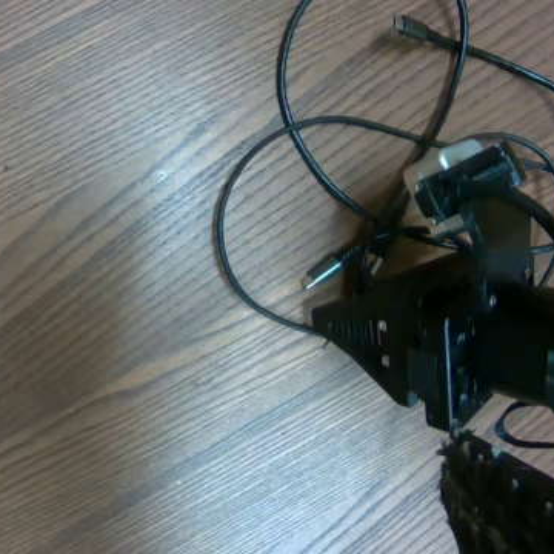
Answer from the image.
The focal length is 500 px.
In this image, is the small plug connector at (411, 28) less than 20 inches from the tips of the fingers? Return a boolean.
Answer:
true
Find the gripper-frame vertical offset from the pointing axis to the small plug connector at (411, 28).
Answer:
up 3.0 inches
